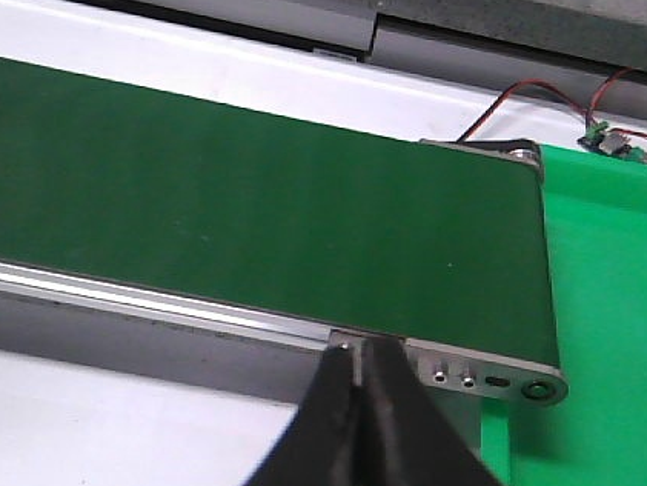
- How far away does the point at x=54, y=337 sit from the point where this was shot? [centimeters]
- 38.9 cm
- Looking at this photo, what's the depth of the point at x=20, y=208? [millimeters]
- 371 mm
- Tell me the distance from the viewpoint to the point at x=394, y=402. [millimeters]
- 93 mm
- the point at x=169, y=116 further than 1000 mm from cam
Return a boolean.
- false
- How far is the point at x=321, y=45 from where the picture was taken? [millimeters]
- 629 mm
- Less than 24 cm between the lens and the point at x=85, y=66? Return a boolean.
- false
